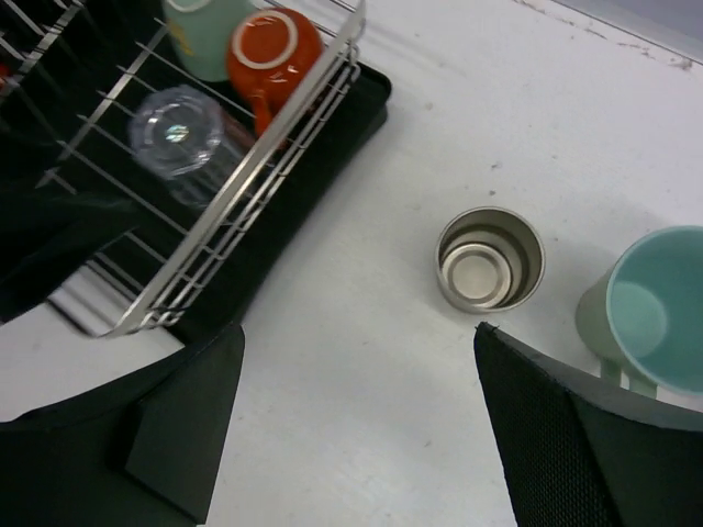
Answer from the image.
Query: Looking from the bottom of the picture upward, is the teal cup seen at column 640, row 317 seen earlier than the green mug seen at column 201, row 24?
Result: yes
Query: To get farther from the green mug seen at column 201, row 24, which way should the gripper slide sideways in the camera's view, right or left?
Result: right
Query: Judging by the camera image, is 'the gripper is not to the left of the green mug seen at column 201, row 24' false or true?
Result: true
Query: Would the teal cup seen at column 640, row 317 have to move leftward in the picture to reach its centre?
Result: yes
